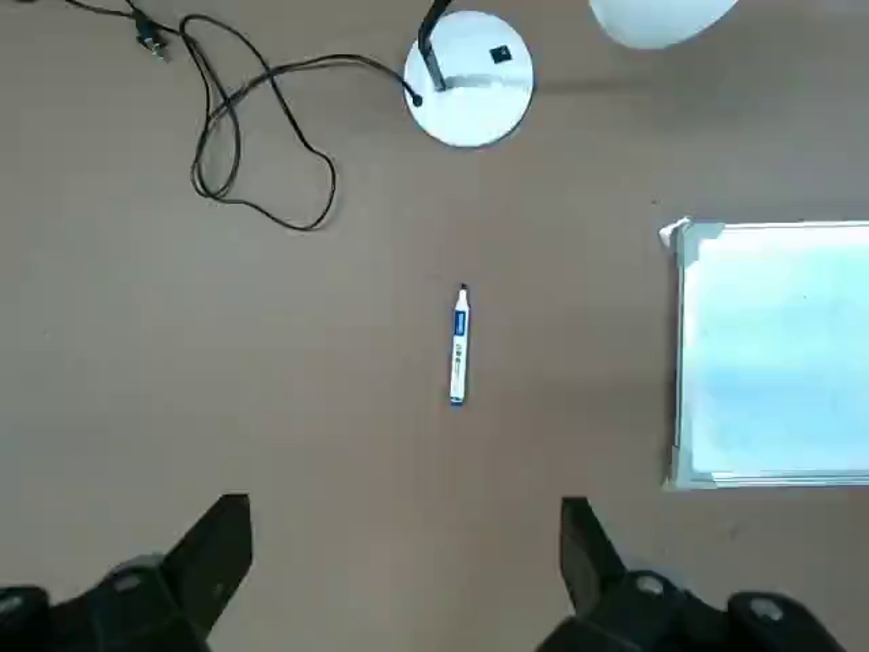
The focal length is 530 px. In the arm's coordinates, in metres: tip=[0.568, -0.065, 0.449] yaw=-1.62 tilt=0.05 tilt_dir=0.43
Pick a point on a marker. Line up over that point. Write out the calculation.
Marker: pixel (463, 311)
Going straight down, the gripper lands at: (445, 345)
Error right in the image ≈ 0.020 m
Error up in the image ≈ 0.038 m
Image right, in the arm's axes = (cos(yaw), sin(yaw)) = (cos(-1.62), sin(-1.62)) = (-0.049, -0.999)
Image up, in the arm's axes = (-sin(yaw), cos(yaw)) = (0.999, -0.049)
Move = error right × image right + error up × image up = 0.020 × (-0.049, -0.999) + 0.038 × (0.999, -0.049) = (0.037, -0.022) m
New position = tip + move = (0.568, -0.065) + (0.037, -0.022) = (0.605, -0.087) m
Distance to move = √(0.037² + (-0.022)²) = 0.043 m
Lined up already (within 0.02 m)? 0.043 ≥ 0.02, so no
